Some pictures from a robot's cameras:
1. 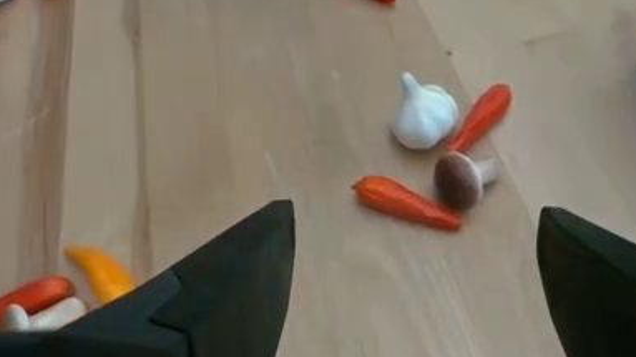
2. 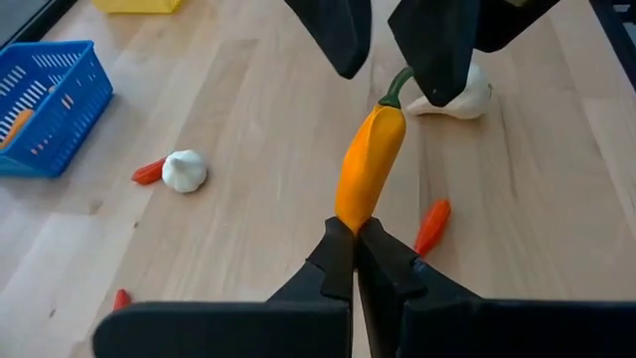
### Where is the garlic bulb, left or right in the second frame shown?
left

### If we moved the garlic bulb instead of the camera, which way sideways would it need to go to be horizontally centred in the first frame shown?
left

